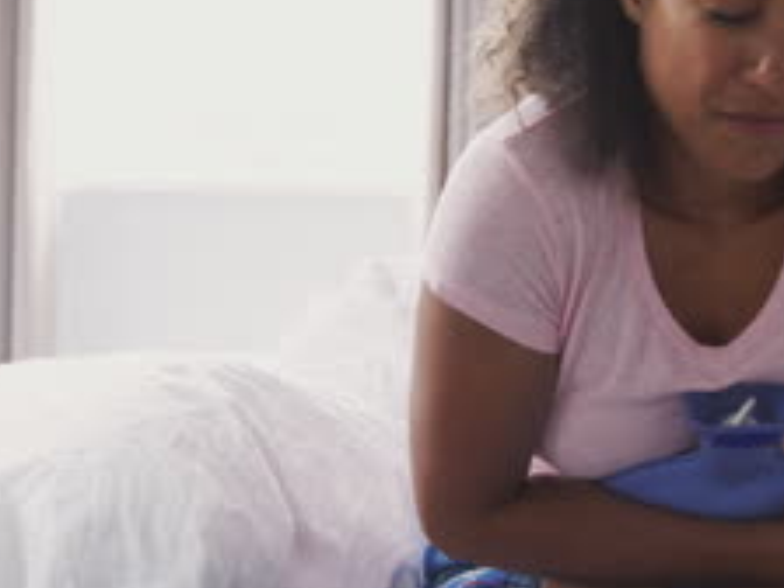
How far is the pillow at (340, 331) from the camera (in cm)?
192.6
